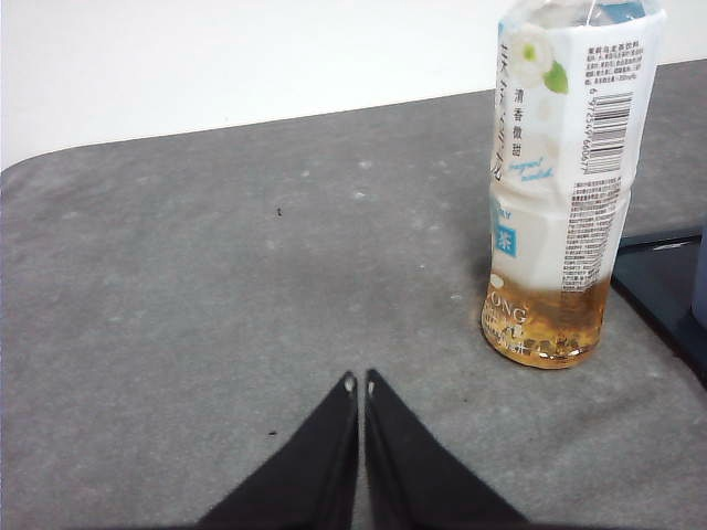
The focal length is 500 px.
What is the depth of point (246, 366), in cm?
29.7
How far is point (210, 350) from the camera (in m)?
0.312
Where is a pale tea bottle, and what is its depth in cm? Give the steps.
Position in the image: (563, 178)
Edge pixels: (490, 178), (631, 186)
Size in the image = sqrt((631 - 490)**2 + (186 - 178)**2) = 141 px
True size ~ 5.8 cm
Depth = focal length * true size / size in the image = 500 * 5.8 / 141 = 20.6 cm
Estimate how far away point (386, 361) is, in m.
0.288
